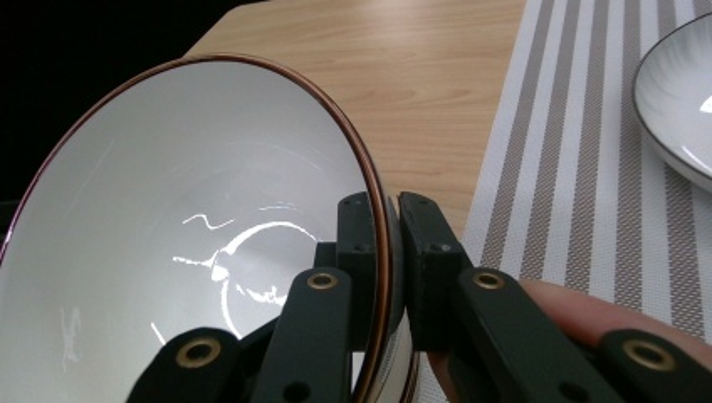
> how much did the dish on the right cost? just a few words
can't tell from the photo
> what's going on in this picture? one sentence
a dark gripper is holding the rim of a shiny white dish over a wooden table, with another white dish sitting on a striped mat to the right.
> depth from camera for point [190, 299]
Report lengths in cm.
18.4cm
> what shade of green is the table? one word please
brown
